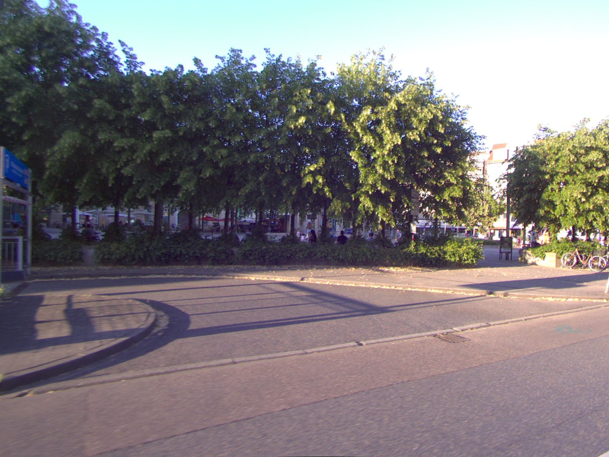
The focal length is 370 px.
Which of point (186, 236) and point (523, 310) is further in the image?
point (186, 236)

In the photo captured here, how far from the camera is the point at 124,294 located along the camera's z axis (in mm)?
7542

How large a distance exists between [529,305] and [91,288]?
9.91m

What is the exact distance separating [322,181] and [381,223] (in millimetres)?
3483

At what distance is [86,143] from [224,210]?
4.95 meters

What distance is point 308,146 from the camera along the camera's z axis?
13.2 meters

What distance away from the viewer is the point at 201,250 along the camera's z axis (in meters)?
13.6

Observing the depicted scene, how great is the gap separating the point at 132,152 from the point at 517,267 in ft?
48.1

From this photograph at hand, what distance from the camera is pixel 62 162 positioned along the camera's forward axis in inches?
474

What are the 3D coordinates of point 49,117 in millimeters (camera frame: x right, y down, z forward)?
(-7961, -3348, 12228)

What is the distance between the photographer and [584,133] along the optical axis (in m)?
17.4

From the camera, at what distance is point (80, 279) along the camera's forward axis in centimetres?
1033

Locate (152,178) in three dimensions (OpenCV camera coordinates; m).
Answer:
(-4.92, -1.55, 12.53)

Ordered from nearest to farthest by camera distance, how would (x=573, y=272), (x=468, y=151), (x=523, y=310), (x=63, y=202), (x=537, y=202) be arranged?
(x=523, y=310) → (x=573, y=272) → (x=63, y=202) → (x=468, y=151) → (x=537, y=202)

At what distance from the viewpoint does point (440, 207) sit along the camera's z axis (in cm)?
1524

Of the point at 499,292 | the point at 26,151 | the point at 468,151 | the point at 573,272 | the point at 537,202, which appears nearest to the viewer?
the point at 499,292

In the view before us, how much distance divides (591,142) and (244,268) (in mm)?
17334

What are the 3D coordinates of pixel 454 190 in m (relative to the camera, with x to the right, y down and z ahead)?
(5.81, -1.42, 14.23)

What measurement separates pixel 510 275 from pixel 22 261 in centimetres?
1504

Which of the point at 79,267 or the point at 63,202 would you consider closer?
the point at 79,267

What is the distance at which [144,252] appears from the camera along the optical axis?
1308 centimetres

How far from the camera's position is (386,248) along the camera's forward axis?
15.0 metres

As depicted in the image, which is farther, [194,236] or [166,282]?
[194,236]
